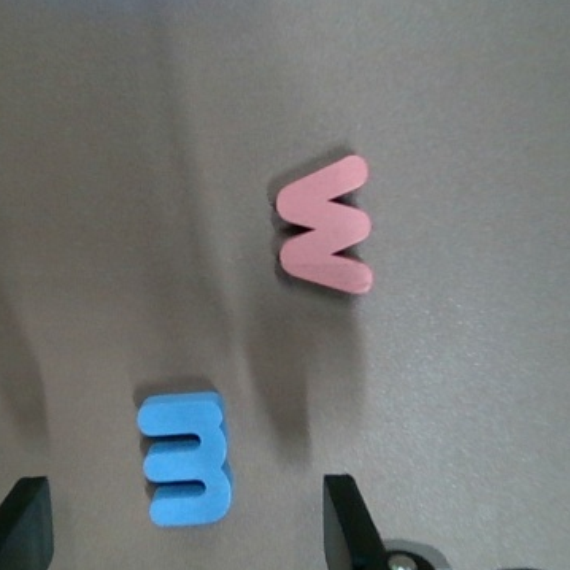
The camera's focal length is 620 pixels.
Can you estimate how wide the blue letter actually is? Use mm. Around 24 mm.
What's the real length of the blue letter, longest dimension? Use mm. Around 39 mm.
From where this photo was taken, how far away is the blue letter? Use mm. Around 174 mm.
